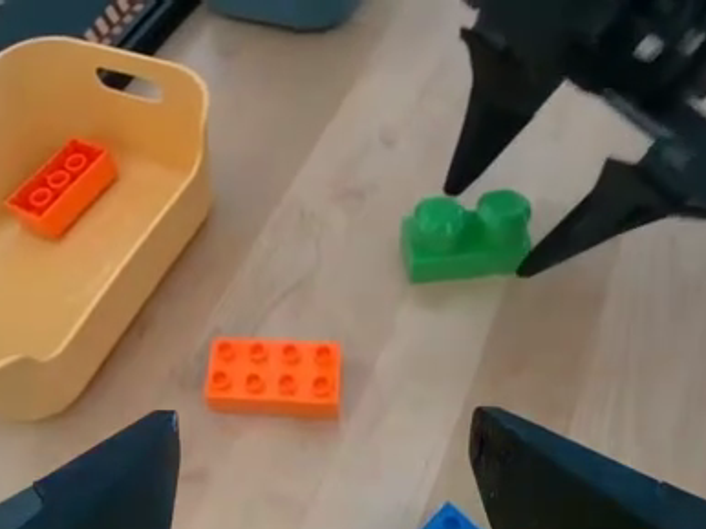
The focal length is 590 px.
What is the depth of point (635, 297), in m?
0.300
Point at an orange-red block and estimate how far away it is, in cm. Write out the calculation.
Pixel: (273, 376)
Endpoints: (208, 372), (339, 381)
Apparent size = sqrt((339 - 208)**2 + (381 - 372)**2) = 131 px
Physical size ~ 6.3 cm
Depth = focal length * physical size / apparent size = 590 * 6.3 / 131 = 28.4 cm
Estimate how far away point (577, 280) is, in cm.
30.9
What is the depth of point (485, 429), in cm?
9.9
